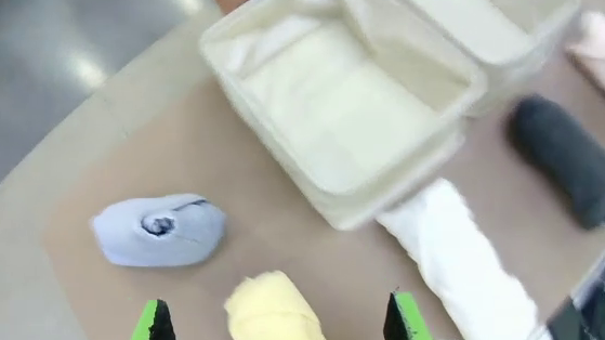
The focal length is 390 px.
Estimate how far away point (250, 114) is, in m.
0.417
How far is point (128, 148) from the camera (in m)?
0.583
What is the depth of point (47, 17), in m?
2.088
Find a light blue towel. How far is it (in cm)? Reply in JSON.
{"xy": [169, 231], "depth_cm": 34.2}
